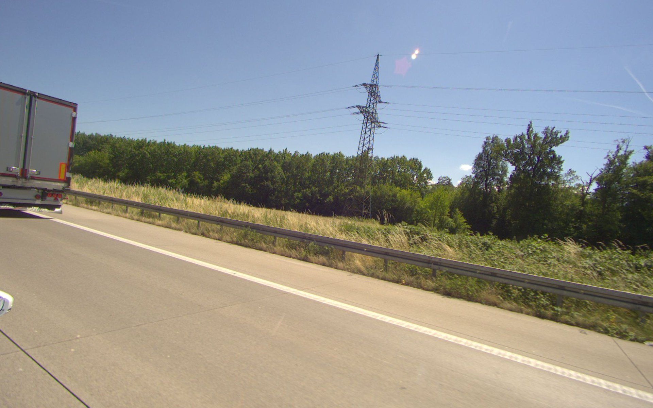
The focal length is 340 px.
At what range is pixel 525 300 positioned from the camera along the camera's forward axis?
25.0ft

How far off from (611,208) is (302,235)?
82.5m

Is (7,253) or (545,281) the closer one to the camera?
(7,253)

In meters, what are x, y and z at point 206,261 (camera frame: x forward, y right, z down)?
(7.76, -2.81, 1.08)

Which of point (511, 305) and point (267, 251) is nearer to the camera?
point (511, 305)

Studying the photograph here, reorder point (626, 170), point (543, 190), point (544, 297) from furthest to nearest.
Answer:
point (543, 190) > point (626, 170) > point (544, 297)

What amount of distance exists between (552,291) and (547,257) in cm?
246

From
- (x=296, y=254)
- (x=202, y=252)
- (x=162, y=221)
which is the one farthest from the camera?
(x=162, y=221)

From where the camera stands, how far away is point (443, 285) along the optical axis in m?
8.02

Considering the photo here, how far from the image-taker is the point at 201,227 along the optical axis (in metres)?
13.1

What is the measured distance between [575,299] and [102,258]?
9733 millimetres

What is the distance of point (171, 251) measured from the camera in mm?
8396

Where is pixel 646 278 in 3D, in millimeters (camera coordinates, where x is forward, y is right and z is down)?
(8330, 7913, 1559)

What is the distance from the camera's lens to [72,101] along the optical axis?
423 inches

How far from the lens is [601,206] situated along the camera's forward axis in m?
68.8

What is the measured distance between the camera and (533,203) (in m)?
74.4

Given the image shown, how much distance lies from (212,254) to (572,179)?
84.1m

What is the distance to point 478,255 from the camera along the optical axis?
1020 centimetres

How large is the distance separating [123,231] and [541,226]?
3103 inches

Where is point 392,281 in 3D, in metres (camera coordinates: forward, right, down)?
(8.53, 1.64, 1.67)

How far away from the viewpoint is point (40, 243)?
720cm

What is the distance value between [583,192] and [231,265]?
8326cm
